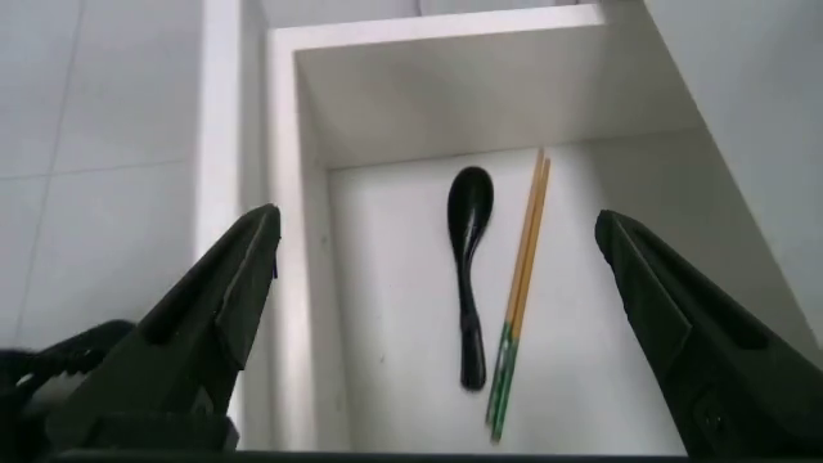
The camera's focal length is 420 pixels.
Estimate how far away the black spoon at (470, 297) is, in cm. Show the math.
Real span ≈ 17.5 cm
Edges: (470, 166), (470, 390)
Span in pixels = 390 - 166 = 224 px
Distance from the camera = focal length × real span / span in pixels = 420 × 17.5 / 224 = 32.8 cm
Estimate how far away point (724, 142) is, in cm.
15.9
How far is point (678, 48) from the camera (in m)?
0.18
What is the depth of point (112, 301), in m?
0.71
